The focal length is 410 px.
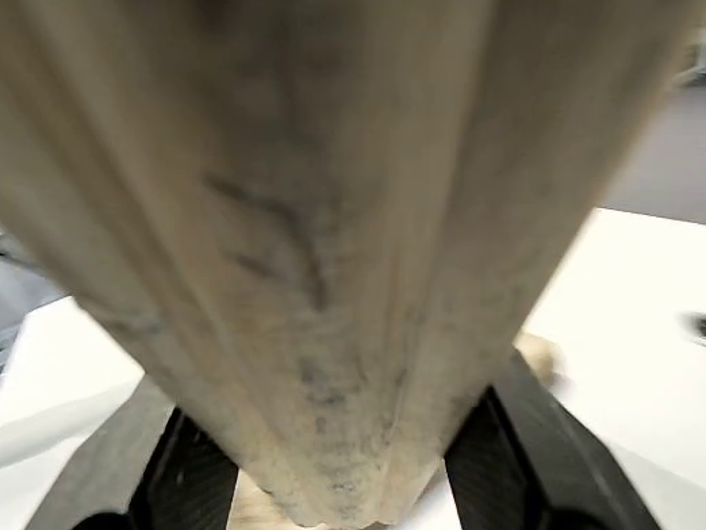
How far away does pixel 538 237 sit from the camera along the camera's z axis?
4.2 cm

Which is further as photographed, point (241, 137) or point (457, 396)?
point (457, 396)

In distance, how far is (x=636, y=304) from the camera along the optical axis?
13.55 inches

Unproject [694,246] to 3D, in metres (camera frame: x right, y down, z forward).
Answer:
(0.321, -0.016, 0.396)

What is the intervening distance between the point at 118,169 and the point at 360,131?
0.066 feet

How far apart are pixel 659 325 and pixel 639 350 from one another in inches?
1.45

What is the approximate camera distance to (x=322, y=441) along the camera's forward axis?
0.211 feet

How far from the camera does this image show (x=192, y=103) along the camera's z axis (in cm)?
3.1

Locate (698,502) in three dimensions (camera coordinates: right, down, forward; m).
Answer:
(0.173, 0.119, 0.198)

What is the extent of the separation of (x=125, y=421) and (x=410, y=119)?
61mm

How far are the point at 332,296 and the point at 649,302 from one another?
38.7 centimetres

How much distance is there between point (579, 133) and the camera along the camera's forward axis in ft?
0.115

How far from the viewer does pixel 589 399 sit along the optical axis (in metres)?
0.269

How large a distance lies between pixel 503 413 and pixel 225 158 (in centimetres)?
5.3

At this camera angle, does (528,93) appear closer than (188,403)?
Yes

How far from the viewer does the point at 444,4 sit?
0.029 m

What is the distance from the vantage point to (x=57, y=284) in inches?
1.70

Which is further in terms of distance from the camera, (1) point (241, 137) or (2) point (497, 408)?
(2) point (497, 408)

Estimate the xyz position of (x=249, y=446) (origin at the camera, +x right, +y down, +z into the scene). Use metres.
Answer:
(-0.018, 0.031, 0.067)

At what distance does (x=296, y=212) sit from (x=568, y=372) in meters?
0.317

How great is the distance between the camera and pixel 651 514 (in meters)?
0.051
